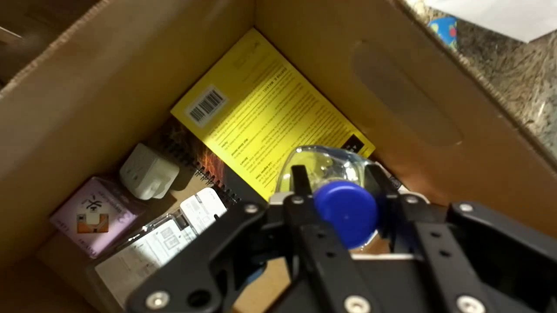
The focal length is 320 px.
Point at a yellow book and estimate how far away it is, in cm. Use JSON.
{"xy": [254, 110], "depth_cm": 36.7}
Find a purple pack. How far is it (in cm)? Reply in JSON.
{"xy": [99, 211], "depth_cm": 32.9}
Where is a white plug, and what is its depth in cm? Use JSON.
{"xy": [148, 171], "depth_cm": 34.2}
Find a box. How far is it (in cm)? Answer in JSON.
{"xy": [88, 100], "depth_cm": 20.9}
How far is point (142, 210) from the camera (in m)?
0.351
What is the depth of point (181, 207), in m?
0.375
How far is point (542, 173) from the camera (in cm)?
19.1
